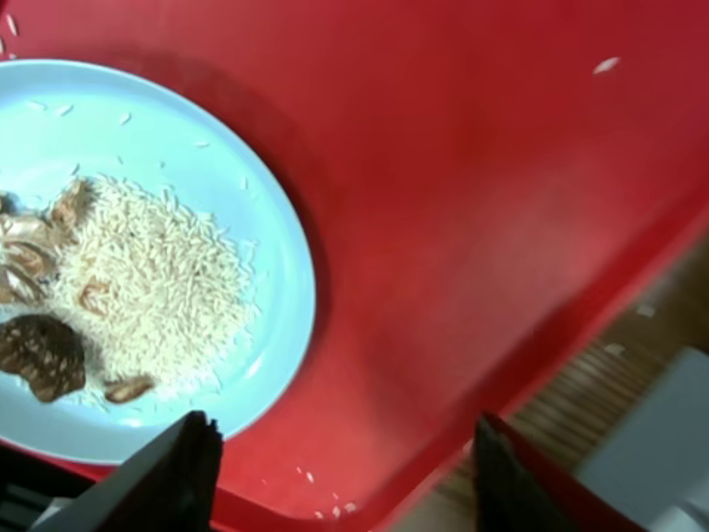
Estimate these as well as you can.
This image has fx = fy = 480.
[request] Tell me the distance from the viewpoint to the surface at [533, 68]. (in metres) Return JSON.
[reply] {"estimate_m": 0.199}
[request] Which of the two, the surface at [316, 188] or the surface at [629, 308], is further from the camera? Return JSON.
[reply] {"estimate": "surface at [629, 308]"}
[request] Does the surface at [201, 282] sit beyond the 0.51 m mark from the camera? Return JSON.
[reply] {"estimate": false}
